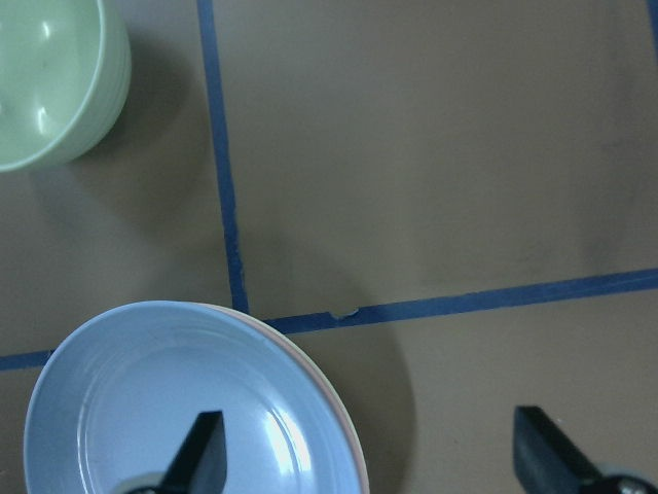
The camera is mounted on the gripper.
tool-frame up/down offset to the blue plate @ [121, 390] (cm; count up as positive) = -4.2
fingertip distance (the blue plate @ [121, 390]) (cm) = 19.6
